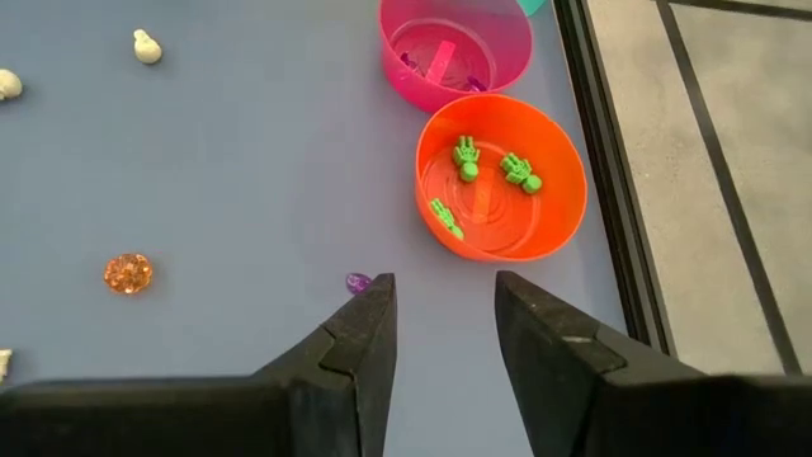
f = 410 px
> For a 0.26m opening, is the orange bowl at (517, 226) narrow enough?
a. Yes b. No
a
